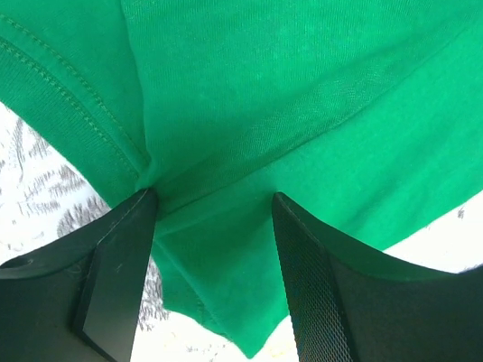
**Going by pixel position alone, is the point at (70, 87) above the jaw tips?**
yes

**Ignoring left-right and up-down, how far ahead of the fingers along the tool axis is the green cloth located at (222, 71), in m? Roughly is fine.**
0.02 m

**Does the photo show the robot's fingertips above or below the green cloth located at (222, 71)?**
below

